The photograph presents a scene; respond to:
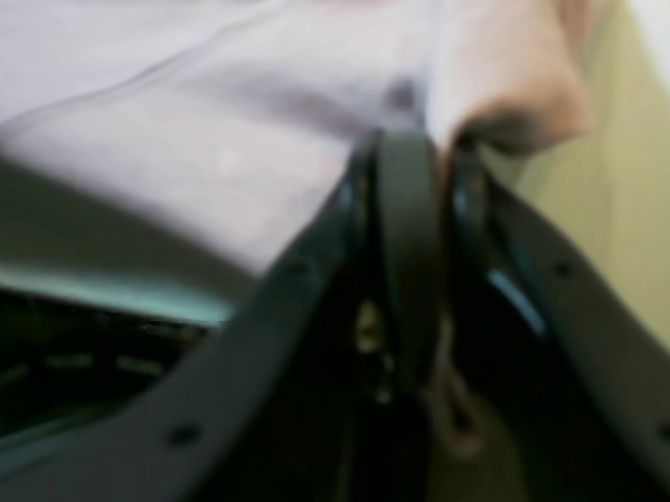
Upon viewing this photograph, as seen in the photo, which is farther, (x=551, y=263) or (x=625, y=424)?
(x=551, y=263)

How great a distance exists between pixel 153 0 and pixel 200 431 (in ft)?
0.57

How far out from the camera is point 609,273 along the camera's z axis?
0.17m

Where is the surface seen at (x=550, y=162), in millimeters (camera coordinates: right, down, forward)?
(67, -27, 181)

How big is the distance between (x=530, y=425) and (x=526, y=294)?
19mm

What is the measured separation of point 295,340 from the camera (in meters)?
0.07

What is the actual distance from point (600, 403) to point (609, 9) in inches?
6.18

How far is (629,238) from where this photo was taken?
0.565 feet

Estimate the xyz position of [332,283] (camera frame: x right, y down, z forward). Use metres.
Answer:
(0.000, 0.004, 0.086)

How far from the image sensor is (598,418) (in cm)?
5.9

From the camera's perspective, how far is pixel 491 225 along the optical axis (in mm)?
92

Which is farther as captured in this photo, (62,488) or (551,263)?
(551,263)

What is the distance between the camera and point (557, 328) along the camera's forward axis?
0.07 meters

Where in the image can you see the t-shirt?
(187,21)

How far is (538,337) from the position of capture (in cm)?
7.4

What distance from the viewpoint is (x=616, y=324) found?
0.07 metres

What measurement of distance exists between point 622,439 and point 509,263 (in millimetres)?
34
